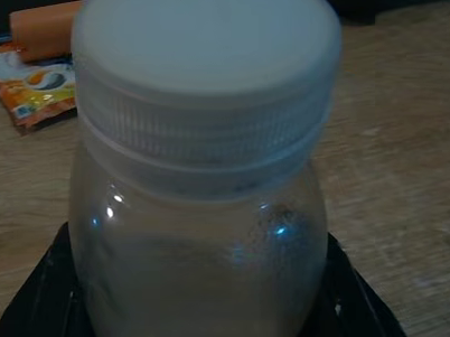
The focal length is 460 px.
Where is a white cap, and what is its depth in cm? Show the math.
Position in the image: (208, 62)
Edges: (77, 81), (334, 81)
Size in the image = 334 - 77 = 257 px
Actual size ≈ 3.4 cm
Distance = focal length × actual size / size in the image = 460 × 3.4 / 257 = 6.1 cm
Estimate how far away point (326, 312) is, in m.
0.071
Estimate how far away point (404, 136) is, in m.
0.233
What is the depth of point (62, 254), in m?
0.079
